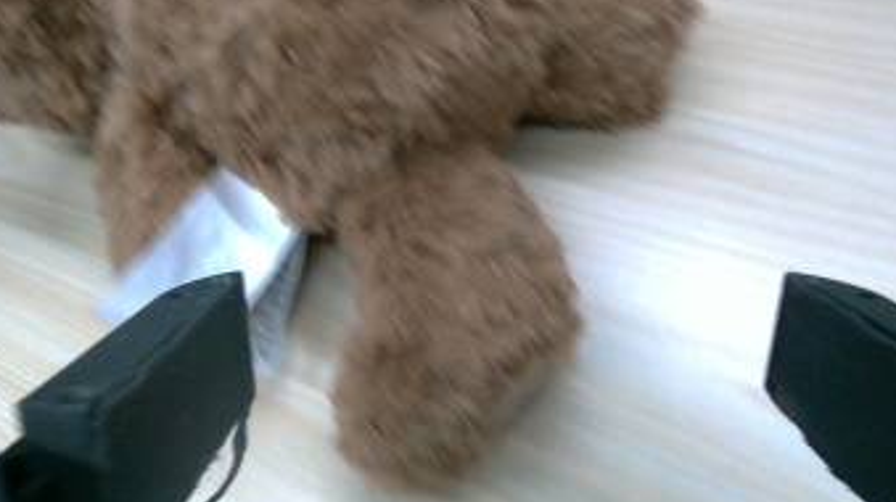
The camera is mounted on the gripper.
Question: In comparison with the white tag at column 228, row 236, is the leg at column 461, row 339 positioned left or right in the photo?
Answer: right

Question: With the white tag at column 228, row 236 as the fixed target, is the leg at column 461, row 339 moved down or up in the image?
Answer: up

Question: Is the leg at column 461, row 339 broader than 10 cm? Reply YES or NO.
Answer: NO

